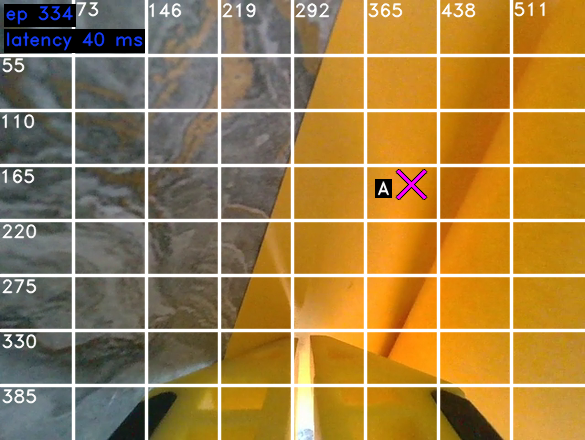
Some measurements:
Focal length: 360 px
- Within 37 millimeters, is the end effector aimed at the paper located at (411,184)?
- No
